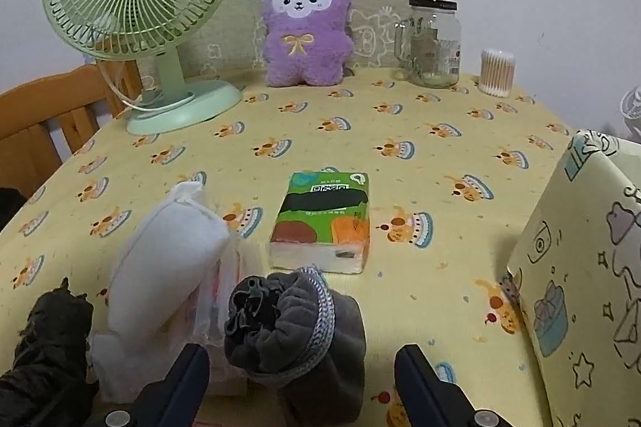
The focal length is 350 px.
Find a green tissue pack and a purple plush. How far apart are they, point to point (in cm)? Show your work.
Green tissue pack: at (323, 222), depth ≈ 19.1 cm
Purple plush: at (307, 24), depth ≈ 40.3 cm
Difference across the image ≈ 31.6 cm
Depth difference = 40.3 - 19.1 = 21.2 cm
Distance = √(difference across the image² + depth difference²) = √(31.6² + 21.2²) = 38.1 cm
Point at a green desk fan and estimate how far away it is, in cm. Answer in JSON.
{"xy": [136, 7], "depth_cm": 25.2}
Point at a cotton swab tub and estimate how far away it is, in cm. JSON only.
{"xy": [496, 71], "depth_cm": 39.7}
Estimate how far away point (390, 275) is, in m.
0.189
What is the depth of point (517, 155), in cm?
28.1
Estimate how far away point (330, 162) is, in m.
0.285
